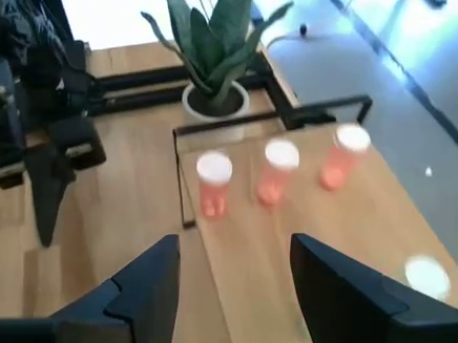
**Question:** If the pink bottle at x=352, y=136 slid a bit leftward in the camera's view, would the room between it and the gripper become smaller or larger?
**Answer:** smaller

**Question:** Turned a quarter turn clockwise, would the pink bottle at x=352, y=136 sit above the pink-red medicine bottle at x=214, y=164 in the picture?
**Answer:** no

